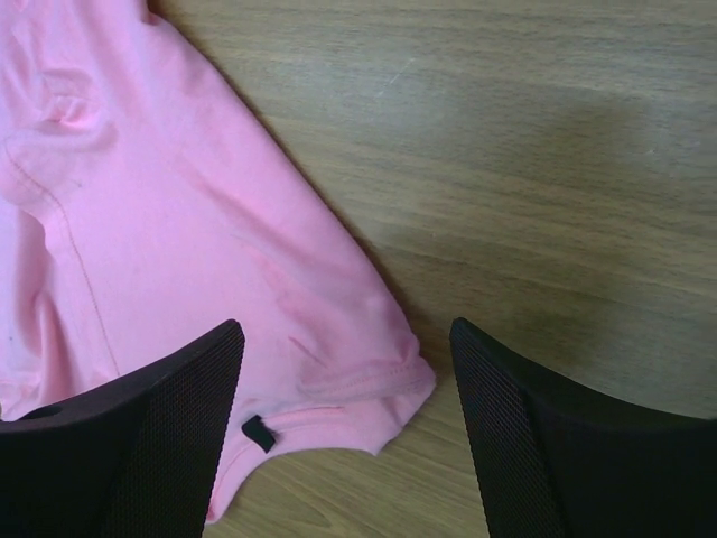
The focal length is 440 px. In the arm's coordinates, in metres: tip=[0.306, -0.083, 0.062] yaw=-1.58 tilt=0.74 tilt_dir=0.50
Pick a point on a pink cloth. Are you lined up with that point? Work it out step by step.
Pink cloth: at (158, 219)
Spot straight below the gripper: (388, 296)
Error right in the image ~ -0.130 m
Error up in the image ~ 0.027 m
Image right, in the arm's axes = (cos(yaw), sin(yaw)) = (cos(-1.58), sin(-1.58)) = (-0.009, -1.000)
Image up, in the arm's axes = (-sin(yaw), cos(yaw)) = (1.000, -0.009)
Move = error right * image right + error up * image up = -0.130 * (-0.009, -1.000) + 0.027 * (1.000, -0.009) = (0.028, 0.130) m
New position = tip + move = (0.306, -0.083) + (0.028, 0.130) = (0.334, 0.047) m
Length of the move = sqrt(0.028**2 + 0.130**2) = 0.133 m
Lined up (within 0.02 m)? 0.133 >= 0.02, so no
